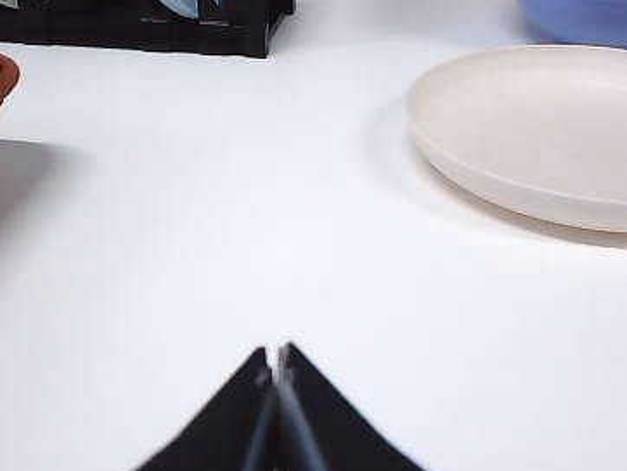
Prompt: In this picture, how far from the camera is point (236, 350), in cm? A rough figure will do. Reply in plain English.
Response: Point (236, 350) is at a depth of 30cm.

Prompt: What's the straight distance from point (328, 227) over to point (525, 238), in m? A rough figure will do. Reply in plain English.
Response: distance from point (328, 227) to point (525, 238) is roughly 0.09m

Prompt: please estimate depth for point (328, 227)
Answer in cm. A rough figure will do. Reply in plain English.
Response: In this image, the depth of point (328, 227) is roughly 38cm.

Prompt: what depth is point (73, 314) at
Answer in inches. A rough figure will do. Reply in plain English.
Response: Looking through the camera, point (73, 314) is about 13in away.

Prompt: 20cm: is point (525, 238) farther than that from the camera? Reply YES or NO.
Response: YES

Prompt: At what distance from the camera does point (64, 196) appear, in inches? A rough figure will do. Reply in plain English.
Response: Seen from the camera, point (64, 196) lies at a depth of 16in.

